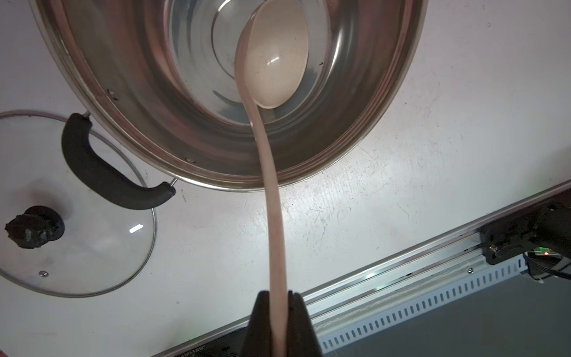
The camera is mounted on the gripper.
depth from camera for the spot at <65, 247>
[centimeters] 30.7 cm
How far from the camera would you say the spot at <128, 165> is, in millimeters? 284 mm
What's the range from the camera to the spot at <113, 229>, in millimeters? 309 mm
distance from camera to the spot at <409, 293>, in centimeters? 38.5 cm
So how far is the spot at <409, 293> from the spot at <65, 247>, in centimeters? 53.6 cm
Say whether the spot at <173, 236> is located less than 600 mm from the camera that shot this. yes
